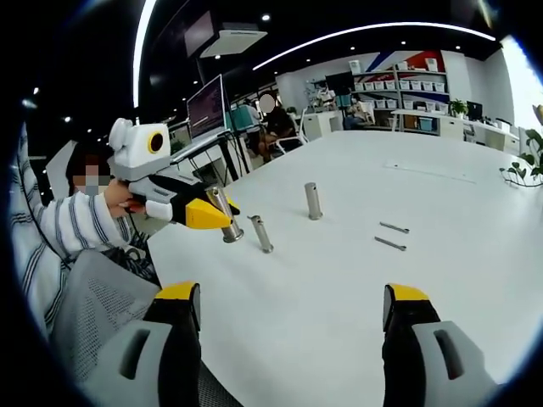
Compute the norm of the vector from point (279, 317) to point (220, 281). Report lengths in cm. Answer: roughly 11.1 centimetres
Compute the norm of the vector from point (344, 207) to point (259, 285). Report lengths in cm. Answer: roughly 21.2 centimetres
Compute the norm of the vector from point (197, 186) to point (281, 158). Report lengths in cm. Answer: roughly 57.0 centimetres
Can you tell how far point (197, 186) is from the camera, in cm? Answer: roughly 20.8 centimetres
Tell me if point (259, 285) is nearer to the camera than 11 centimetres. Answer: nope
